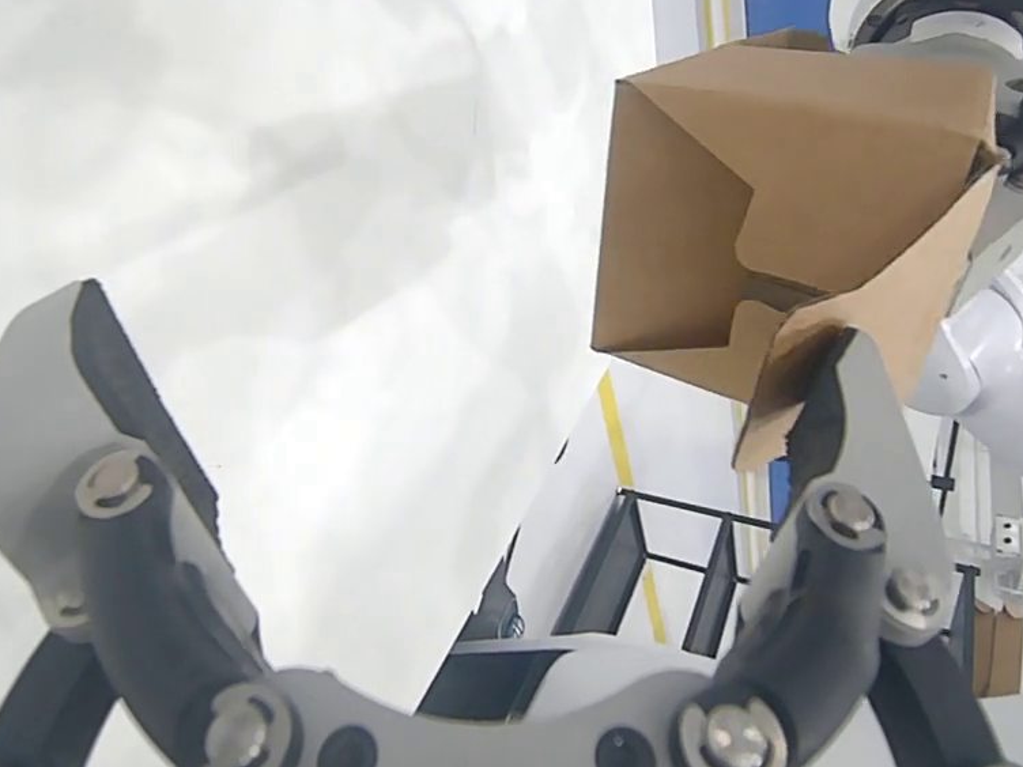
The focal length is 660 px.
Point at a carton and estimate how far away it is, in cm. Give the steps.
Location: (791, 192)
Edge pixels: (602, 235), (963, 271)
Apparent size = √((963 − 602)² + (271 − 235)²) = 363 px
Actual size ≈ 8.1 cm
Distance from the camera = focal length × actual size / apparent size = 660 × 8.1 / 363 = 14.7 cm
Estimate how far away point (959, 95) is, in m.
0.137
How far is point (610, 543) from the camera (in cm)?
221.0
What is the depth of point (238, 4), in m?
0.244
